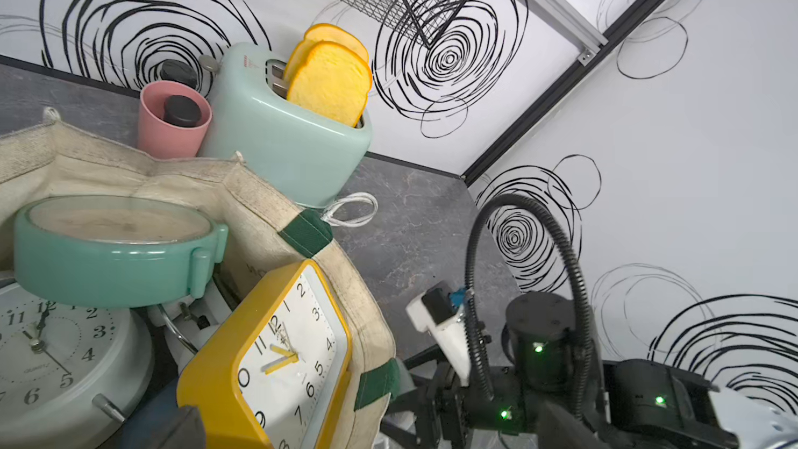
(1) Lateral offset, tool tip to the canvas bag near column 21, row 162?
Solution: Left 20.0 centimetres
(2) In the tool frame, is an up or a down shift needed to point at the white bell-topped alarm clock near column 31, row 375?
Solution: Down
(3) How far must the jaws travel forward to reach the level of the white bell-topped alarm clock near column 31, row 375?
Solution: 9.4 centimetres
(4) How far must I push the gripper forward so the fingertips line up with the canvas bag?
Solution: 13.4 centimetres
